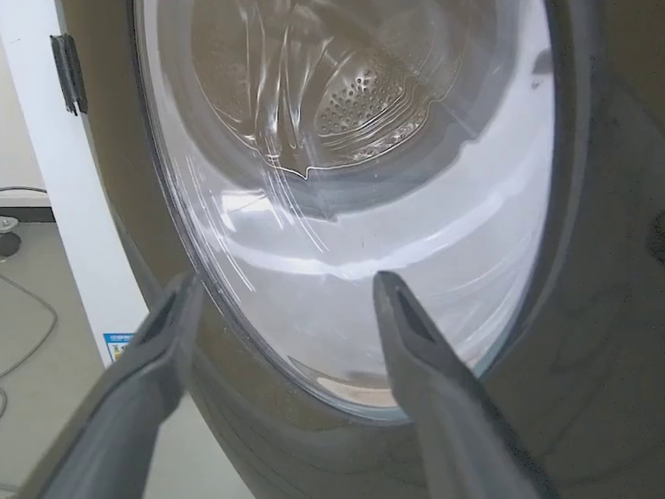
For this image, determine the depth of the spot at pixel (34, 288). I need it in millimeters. Roughly 830 mm.
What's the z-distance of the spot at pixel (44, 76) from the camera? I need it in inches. Roughly 14.4 in.
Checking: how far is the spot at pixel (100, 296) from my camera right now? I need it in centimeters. Roughly 51.6 cm.
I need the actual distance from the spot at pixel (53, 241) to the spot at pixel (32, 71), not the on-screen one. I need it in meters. Roughly 0.737 m.
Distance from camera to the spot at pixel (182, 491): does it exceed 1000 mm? No.
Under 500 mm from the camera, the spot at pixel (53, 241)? No.
